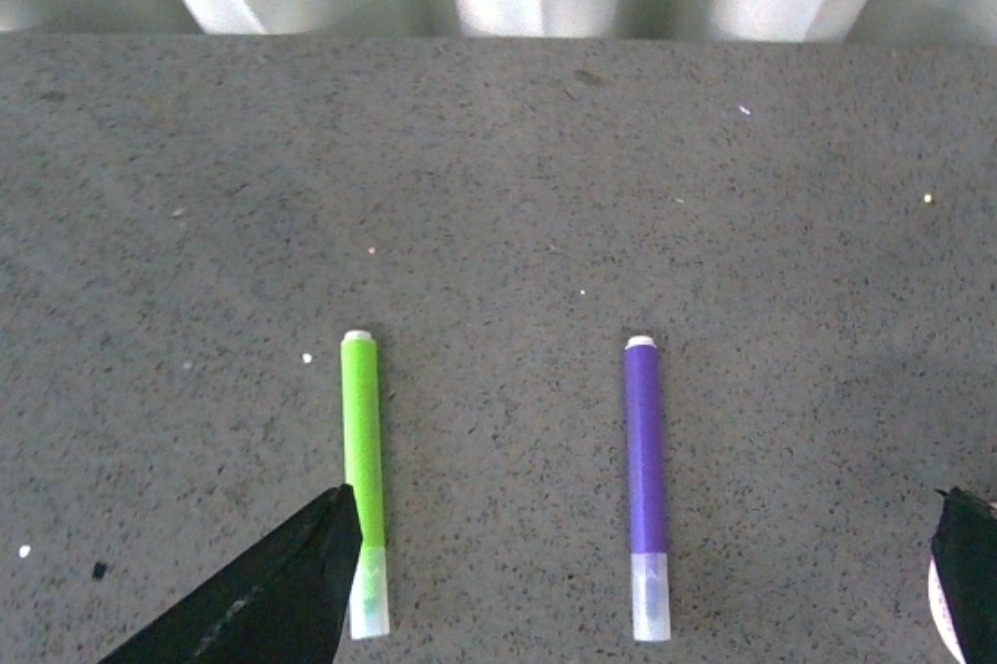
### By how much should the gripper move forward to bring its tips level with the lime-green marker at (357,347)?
20.8 centimeters

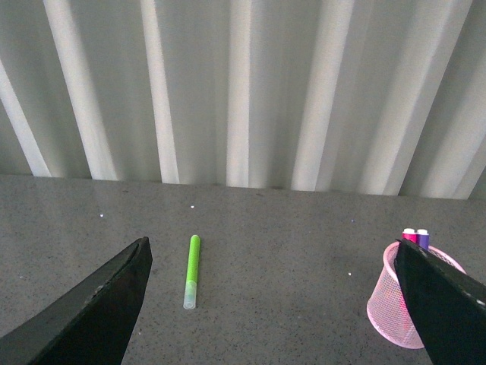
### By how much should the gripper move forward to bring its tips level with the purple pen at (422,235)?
20.9 centimeters

